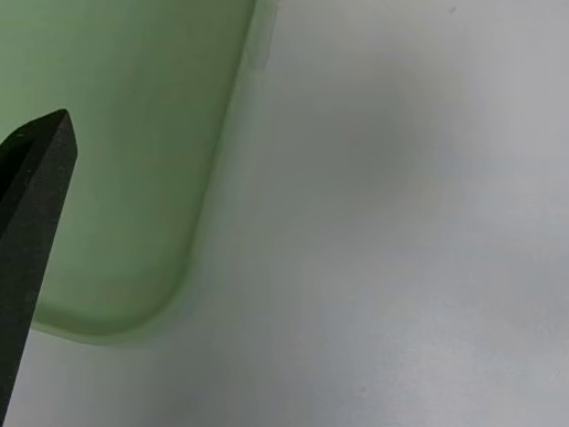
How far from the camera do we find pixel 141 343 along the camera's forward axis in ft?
0.85

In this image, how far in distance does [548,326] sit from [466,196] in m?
0.05

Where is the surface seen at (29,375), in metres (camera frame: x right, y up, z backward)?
(-0.093, -0.059, -0.263)

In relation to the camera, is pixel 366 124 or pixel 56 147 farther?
pixel 366 124

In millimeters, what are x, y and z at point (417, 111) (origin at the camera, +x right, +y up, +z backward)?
(48, 37, -259)

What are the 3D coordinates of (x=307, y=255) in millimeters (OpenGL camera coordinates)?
(8, -15, -258)

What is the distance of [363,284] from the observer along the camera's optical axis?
256 millimetres

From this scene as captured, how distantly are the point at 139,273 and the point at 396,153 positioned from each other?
10.2cm

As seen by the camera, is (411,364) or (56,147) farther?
(411,364)

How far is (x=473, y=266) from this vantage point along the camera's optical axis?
254 millimetres

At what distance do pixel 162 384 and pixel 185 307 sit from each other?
2.8cm

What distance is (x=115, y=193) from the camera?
26.3cm

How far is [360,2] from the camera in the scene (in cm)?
26.2

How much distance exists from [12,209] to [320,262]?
0.568 feet

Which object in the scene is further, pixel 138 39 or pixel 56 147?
pixel 138 39

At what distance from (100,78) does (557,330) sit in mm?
188

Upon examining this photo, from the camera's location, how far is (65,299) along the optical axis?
0.861ft

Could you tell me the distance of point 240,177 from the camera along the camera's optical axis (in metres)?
0.26

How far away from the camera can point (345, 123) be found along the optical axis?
0.853ft

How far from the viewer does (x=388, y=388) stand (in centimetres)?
25.4
